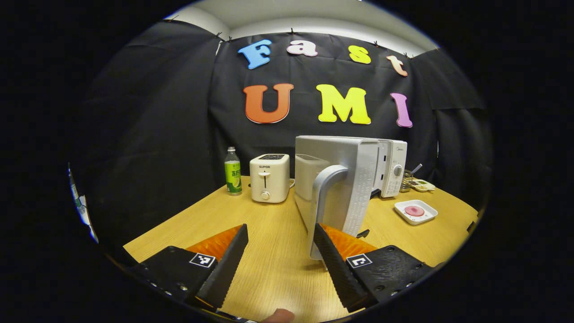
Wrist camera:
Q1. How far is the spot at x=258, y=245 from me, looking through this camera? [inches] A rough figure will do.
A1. 11 inches

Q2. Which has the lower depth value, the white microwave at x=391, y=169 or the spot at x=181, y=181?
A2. the white microwave at x=391, y=169

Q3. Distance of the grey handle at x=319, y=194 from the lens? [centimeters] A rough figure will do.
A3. 15 centimeters

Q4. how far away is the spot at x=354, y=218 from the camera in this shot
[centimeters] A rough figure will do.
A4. 15 centimeters

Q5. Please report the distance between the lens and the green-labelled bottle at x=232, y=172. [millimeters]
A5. 527 millimeters

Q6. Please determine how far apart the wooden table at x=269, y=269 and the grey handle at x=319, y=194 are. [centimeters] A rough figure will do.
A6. 21 centimeters

